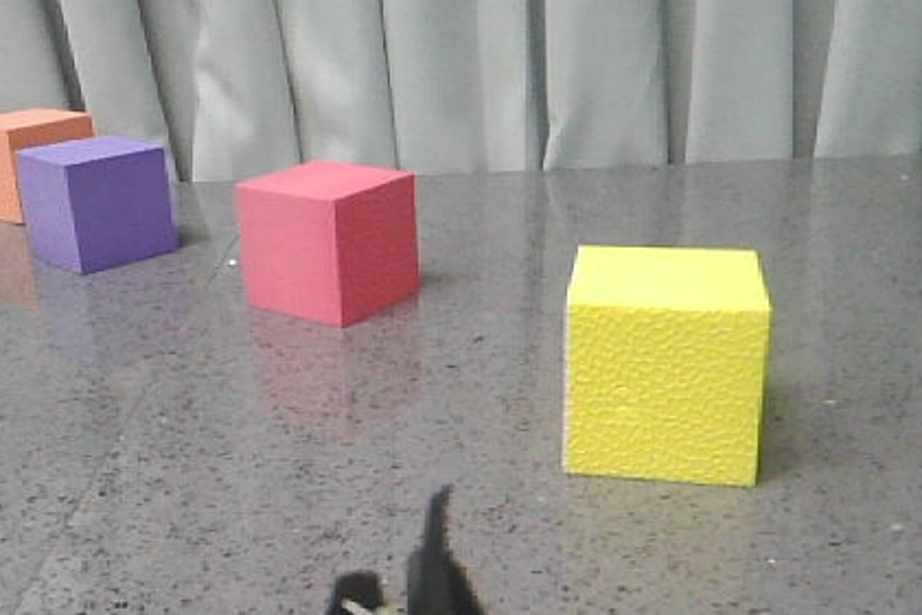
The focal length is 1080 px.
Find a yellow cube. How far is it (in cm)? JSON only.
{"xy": [664, 325], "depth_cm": 32.5}
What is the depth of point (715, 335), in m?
0.323
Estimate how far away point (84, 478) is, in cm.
36.7
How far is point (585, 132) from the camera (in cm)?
75.3
